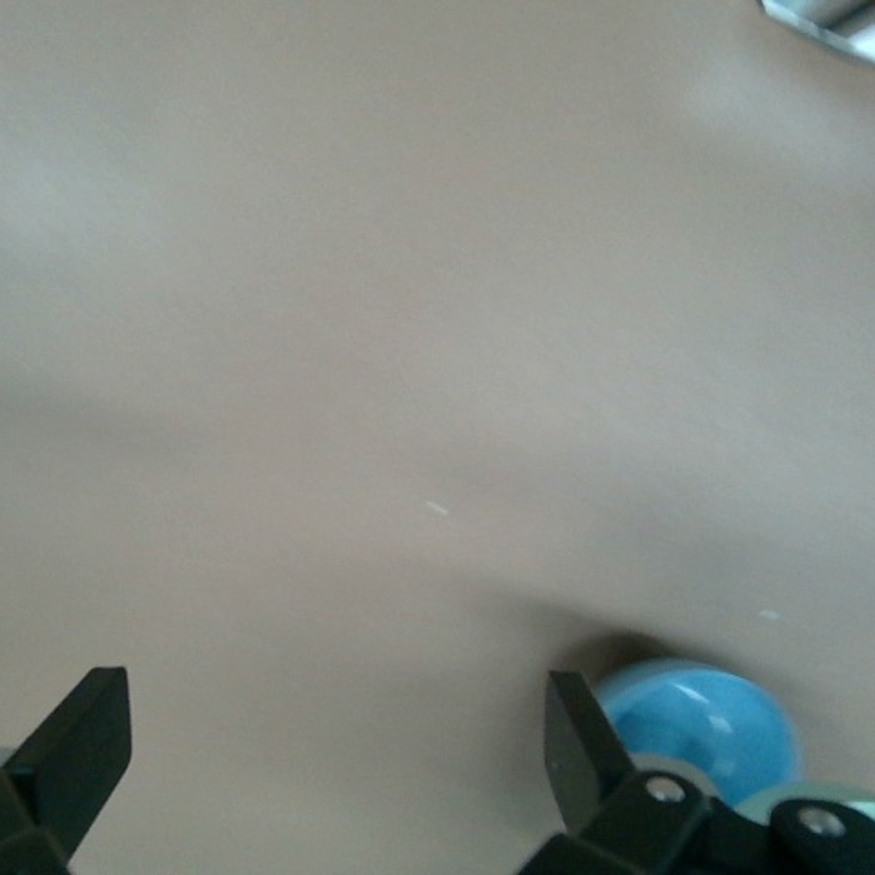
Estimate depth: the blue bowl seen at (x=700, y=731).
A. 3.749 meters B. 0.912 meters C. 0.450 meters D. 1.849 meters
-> C. 0.450 meters
